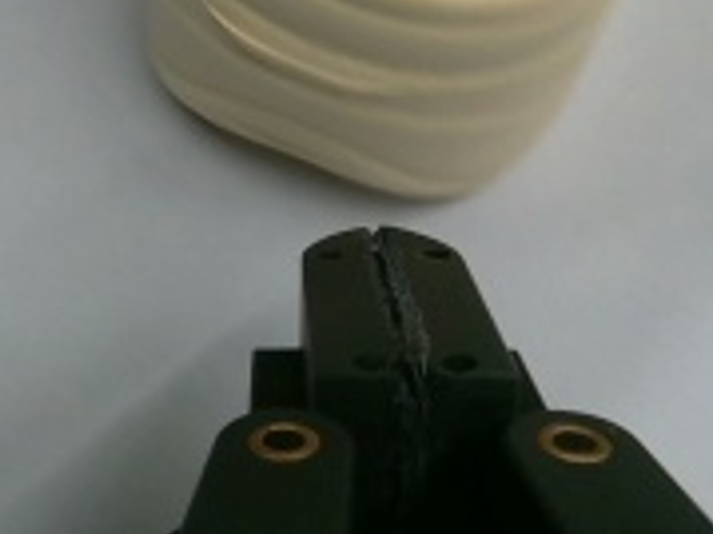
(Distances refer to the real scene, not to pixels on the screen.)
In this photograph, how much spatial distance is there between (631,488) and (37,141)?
0.426ft

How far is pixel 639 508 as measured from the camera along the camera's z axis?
2.60 inches

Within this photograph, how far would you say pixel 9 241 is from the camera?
0.491 ft

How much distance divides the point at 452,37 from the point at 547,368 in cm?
6.0

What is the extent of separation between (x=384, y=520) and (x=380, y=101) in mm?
84

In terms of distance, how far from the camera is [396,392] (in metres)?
0.08

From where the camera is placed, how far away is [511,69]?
0.483ft

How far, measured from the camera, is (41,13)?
0.18 meters

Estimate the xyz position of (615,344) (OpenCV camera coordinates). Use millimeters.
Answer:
(46, 14, 160)

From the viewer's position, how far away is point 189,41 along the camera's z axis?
0.15 m

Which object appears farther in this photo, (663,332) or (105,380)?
(663,332)

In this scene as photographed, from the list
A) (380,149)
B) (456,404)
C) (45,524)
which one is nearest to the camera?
(456,404)

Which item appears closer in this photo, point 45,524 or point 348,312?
point 348,312

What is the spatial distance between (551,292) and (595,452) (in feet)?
0.30

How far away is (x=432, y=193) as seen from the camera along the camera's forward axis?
0.16 meters

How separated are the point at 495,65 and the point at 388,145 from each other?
0.90 inches

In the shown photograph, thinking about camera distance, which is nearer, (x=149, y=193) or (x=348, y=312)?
(x=348, y=312)

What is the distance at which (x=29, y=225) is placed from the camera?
0.15 m

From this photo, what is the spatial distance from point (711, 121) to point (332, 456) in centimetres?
15.0

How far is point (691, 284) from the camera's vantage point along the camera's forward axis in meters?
0.17

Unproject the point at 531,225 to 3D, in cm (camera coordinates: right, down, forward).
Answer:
(3.4, -0.8, 17.0)

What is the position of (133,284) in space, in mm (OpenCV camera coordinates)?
(-39, 3, 150)

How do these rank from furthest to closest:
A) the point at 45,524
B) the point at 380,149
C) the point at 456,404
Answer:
the point at 380,149, the point at 45,524, the point at 456,404
